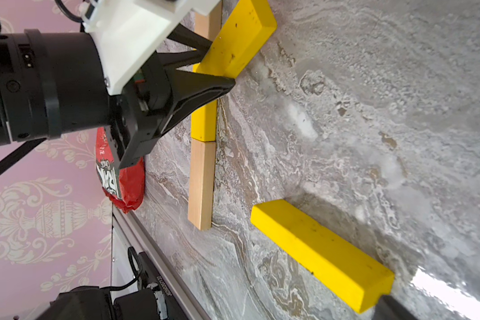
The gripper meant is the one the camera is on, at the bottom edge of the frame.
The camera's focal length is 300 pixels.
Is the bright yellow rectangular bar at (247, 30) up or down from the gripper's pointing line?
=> up
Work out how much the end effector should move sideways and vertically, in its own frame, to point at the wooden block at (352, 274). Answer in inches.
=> 2.7 right, 1.7 down
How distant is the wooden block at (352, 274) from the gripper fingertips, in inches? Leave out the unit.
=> 3.7
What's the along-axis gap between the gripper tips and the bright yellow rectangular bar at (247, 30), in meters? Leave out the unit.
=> 0.157
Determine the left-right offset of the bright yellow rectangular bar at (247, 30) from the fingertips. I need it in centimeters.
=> 1.6 right
